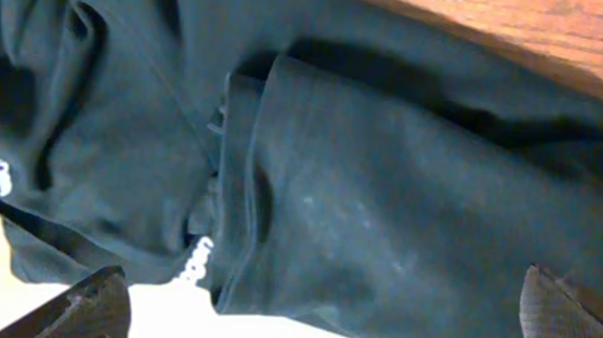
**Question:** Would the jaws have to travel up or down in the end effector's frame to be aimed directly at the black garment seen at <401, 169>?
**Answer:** down

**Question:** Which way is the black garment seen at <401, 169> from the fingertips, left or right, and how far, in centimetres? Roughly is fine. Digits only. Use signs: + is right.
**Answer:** +3

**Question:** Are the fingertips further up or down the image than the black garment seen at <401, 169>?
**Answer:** down

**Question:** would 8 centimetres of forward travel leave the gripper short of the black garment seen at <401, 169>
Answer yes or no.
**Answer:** yes

